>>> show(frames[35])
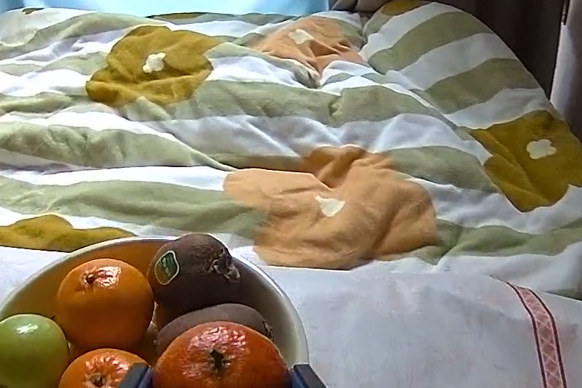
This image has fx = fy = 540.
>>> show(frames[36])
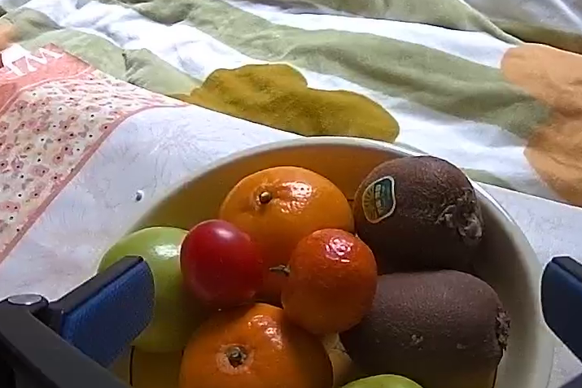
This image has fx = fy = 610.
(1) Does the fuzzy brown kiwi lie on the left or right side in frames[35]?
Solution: left
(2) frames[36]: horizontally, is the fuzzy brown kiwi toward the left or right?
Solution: right
